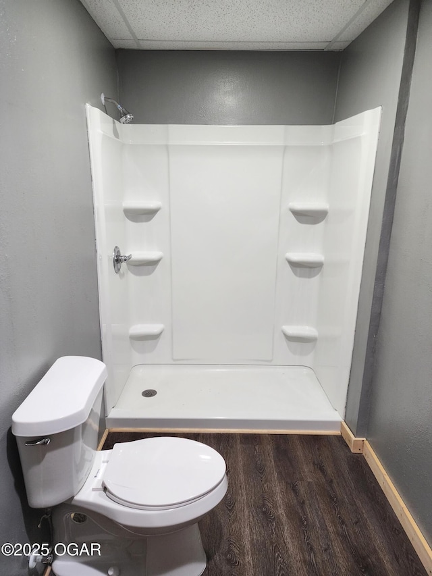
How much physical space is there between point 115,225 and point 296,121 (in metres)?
1.30

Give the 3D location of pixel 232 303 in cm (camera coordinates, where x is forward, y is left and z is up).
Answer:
(261, -12, -11)

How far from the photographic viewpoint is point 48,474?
1.13 m

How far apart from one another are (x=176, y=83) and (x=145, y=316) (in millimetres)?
1527

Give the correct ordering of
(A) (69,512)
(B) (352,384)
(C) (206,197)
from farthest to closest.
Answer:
(C) (206,197) > (B) (352,384) > (A) (69,512)

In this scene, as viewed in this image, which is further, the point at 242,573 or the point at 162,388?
the point at 162,388

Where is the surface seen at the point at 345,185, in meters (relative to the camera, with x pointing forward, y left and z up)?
(2.08, -0.73, 0.58)

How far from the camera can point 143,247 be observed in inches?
99.3

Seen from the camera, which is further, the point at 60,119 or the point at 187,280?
the point at 187,280

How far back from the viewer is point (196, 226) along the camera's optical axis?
2484 mm

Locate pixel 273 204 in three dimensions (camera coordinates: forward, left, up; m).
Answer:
(2.45, -0.38, 0.55)

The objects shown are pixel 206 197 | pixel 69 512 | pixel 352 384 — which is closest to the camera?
pixel 69 512

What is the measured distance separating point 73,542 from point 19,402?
61 cm

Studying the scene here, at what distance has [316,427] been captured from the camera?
2.14 meters

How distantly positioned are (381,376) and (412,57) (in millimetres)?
1422

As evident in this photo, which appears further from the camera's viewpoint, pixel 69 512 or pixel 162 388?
pixel 162 388

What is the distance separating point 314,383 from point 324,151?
1.54m

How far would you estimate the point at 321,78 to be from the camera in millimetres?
2240

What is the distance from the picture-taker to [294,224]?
8.15ft

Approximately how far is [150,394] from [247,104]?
193 centimetres

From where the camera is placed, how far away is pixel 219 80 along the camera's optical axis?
7.34 ft

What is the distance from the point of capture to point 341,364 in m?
2.08

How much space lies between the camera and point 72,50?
5.00 ft
